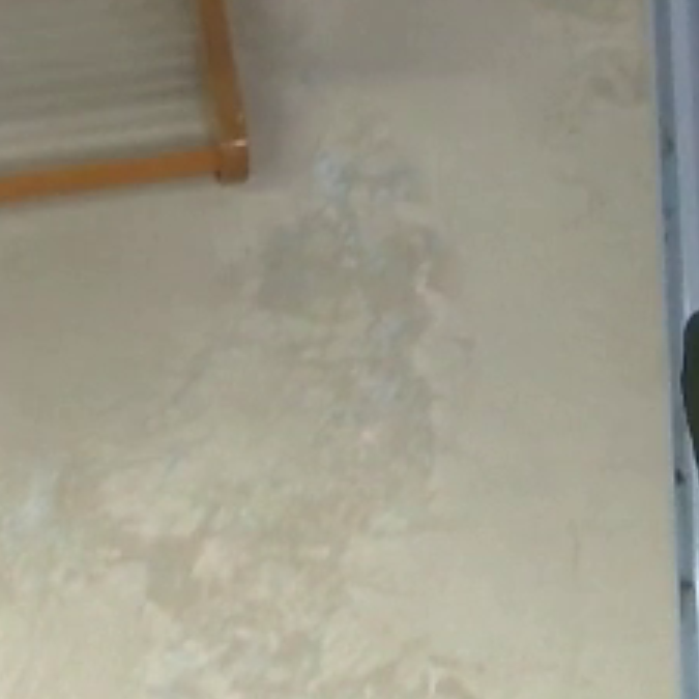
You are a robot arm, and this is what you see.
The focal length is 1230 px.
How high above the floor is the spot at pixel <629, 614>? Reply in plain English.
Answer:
Relative to the floor, the height of the spot at pixel <629, 614> is 0 cm.
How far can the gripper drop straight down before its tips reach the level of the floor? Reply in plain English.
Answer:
The tool tip's height over the floor is 37 cm.
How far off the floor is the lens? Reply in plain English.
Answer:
The camera is 51 cm above the floor.
